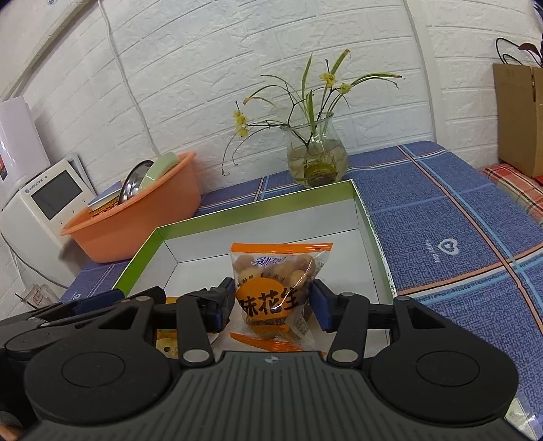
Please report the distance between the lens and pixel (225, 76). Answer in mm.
Around 475 mm.
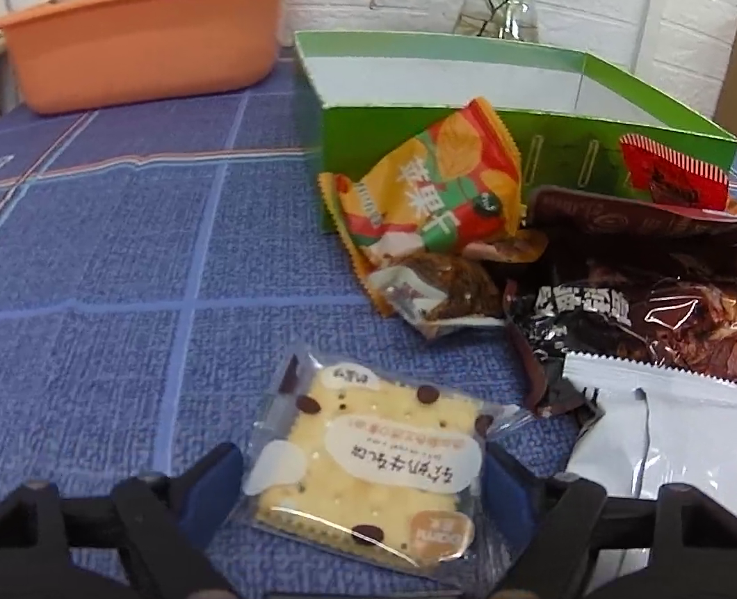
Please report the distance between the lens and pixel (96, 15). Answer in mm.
Around 363 mm.
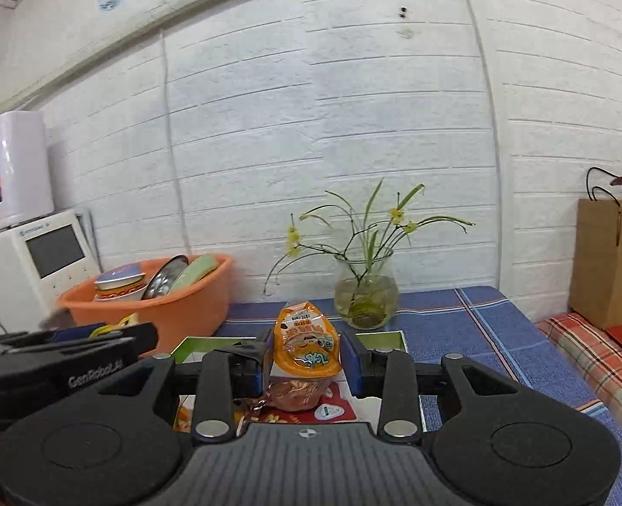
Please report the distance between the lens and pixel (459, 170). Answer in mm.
Around 560 mm.
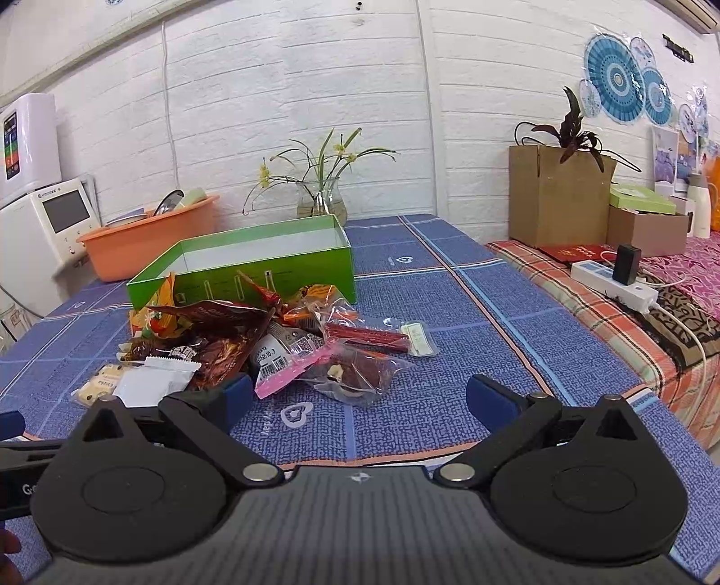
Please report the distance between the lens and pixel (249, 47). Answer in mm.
Around 636 mm.
